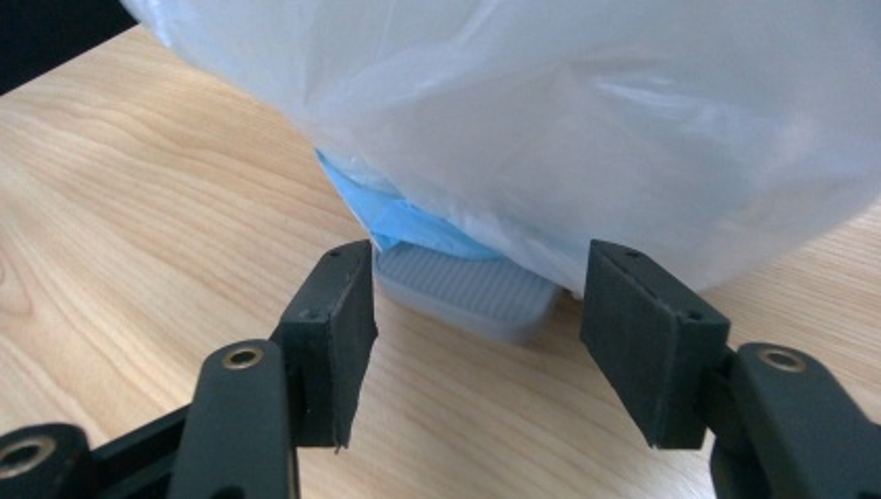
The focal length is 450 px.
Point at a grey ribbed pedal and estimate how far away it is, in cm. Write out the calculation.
Pixel: (485, 296)
Endpoints: (450, 321), (470, 260)
Size in pixels = sqrt((470 - 450)^2 + (321 - 260)^2) = 64 px
Physical size: about 2.3 cm
Depth = focal length * physical size / size in pixels = 450 * 2.3 / 64 = 16.2 cm
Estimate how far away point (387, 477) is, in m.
0.147
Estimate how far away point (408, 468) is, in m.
0.148
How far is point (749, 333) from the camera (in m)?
0.160
